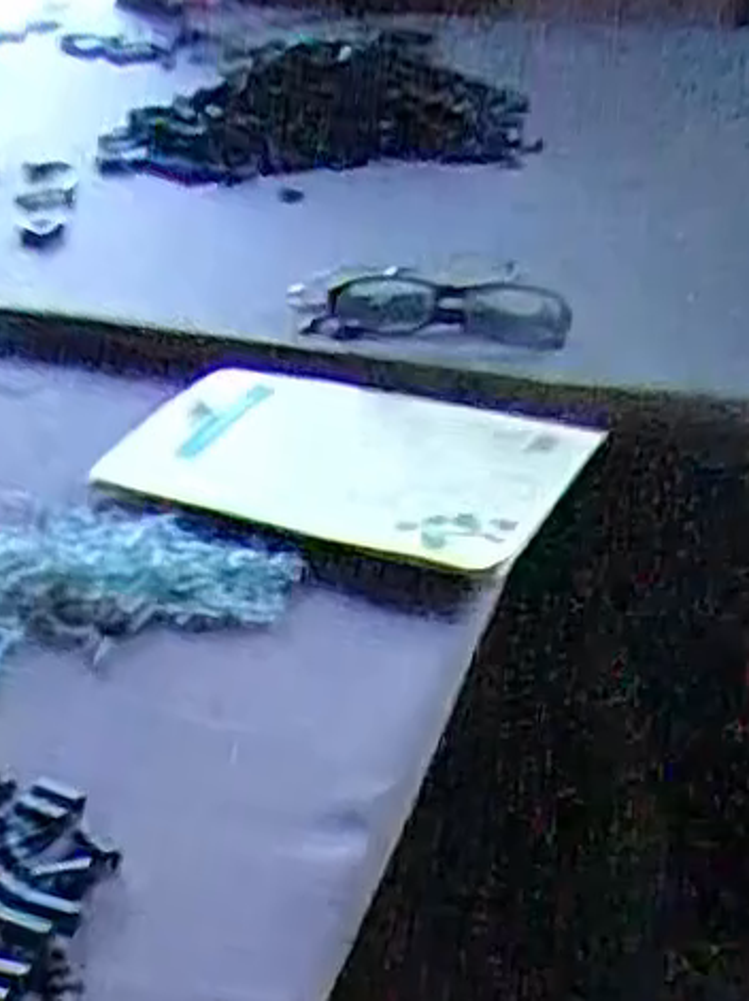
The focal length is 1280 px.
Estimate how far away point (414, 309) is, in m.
0.680
